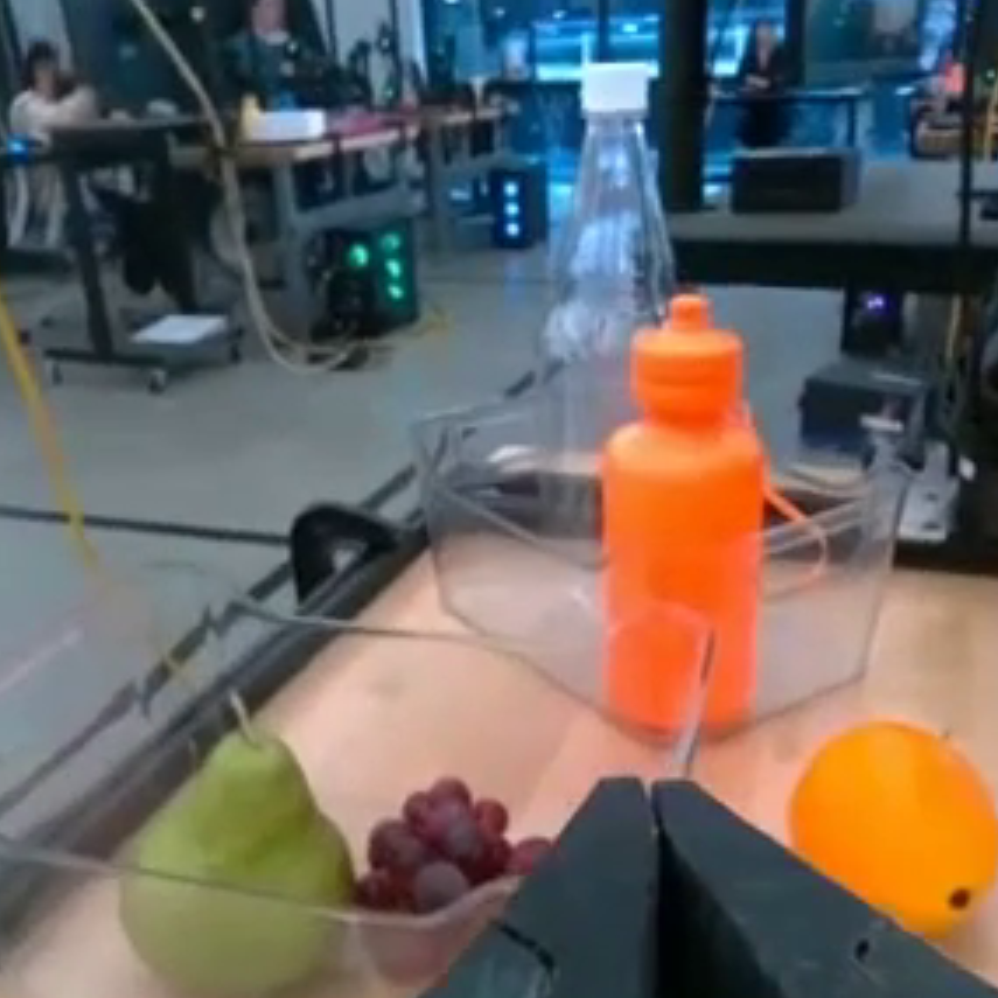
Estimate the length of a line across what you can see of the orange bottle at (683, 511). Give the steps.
Real size ≈ 6.8 cm
Edges: (604, 511), (761, 511)
Size in pixels = 761 - 604 = 157 px
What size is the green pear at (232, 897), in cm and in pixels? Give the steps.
Real size ≈ 7.1 cm
Edges: (162, 978), (314, 804)
Size in pixels = √((314 - 162)² + (978 - 804)²) = 231 px
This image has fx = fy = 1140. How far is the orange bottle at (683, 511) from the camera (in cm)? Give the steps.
Depth = focal length · real size / size in pixels = 1140 · 6.8 / 157 = 49.4 cm
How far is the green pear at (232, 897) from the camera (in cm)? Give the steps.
Depth = focal length · real size / size in pixels = 1140 · 7.1 / 231 = 35.0 cm
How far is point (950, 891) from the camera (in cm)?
37.5
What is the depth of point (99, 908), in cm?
35.1
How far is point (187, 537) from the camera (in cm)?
287.8
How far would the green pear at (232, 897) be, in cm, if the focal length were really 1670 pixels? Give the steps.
Depth = focal length · real size / size in pixels = 1670 · 7.1 / 231 = 51.3 cm
